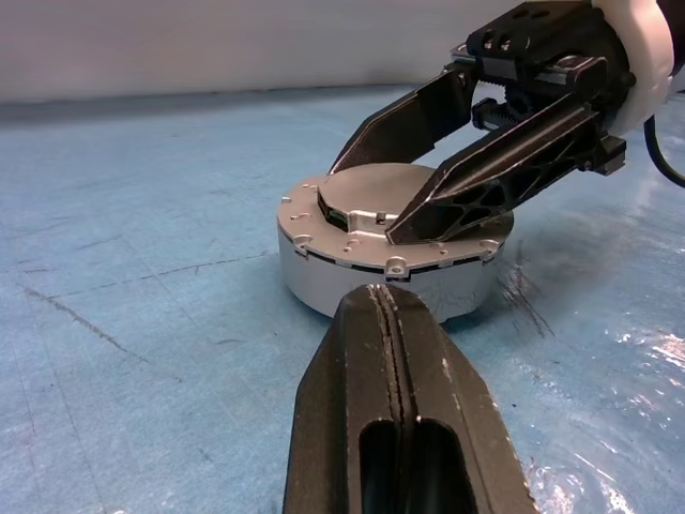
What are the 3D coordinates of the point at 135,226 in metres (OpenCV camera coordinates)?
(-0.113, -0.018, 0.233)

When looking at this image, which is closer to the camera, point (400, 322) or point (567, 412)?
point (400, 322)

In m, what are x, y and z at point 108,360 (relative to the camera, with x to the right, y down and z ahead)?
(-0.081, 0.036, 0.148)

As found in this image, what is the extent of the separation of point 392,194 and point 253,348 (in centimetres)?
7.9

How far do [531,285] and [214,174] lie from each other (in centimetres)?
22.4

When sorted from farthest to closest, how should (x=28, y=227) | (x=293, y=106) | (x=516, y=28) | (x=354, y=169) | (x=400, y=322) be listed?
1. (x=293, y=106)
2. (x=28, y=227)
3. (x=354, y=169)
4. (x=516, y=28)
5. (x=400, y=322)

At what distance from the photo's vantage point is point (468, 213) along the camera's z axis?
14.7 cm

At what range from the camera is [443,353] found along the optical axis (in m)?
0.071

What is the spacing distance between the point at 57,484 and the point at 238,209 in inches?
6.86

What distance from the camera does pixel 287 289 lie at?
19.1cm

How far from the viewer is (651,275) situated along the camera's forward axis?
218 mm

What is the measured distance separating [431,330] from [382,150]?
0.439 feet

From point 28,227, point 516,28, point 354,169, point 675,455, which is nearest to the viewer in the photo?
point 675,455

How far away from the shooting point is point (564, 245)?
9.52 inches

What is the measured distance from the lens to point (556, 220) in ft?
0.887

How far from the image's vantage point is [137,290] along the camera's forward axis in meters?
0.183

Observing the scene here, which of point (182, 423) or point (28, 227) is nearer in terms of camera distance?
point (182, 423)

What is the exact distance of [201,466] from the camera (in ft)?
0.387

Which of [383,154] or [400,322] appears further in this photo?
[383,154]

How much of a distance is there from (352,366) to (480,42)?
0.514 feet

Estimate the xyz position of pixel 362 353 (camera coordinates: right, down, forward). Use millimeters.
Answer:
(4, 16, 71)

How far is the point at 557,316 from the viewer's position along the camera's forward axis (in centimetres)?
18.4

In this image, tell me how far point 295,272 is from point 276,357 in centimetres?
3.3
